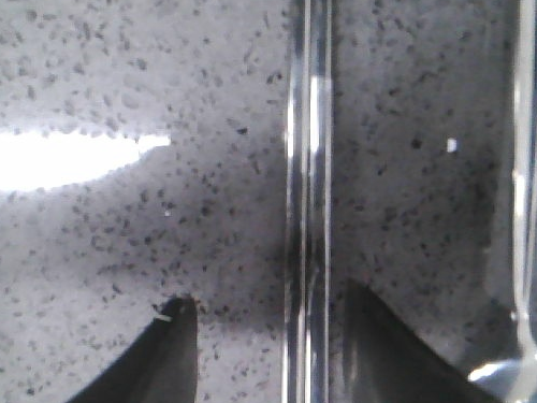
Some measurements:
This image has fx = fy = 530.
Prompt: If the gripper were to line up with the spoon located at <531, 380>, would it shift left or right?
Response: Right.

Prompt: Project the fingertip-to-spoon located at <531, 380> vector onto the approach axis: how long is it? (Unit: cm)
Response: 2.5 centimeters.

